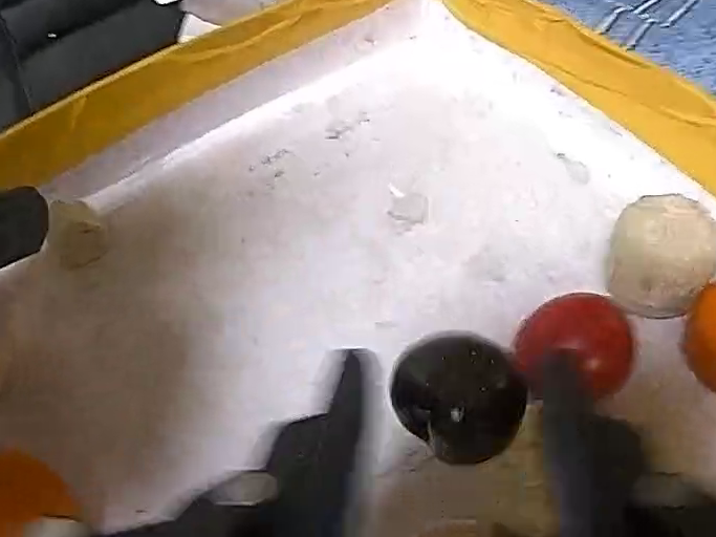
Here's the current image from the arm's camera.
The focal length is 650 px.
estimated width of the dark round fruit at column 456, row 388 ... 2.6 centimetres
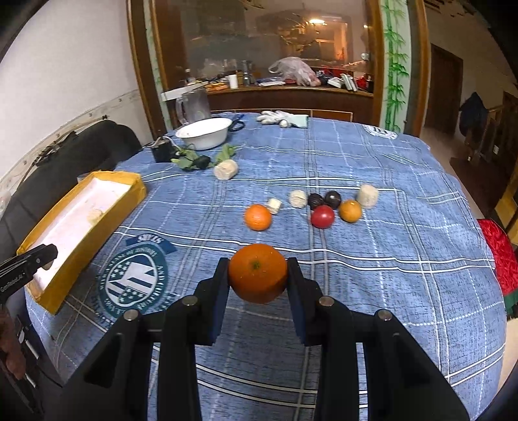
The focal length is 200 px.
estimated width of the red fruit at column 322, row 217 ... 3.1 centimetres
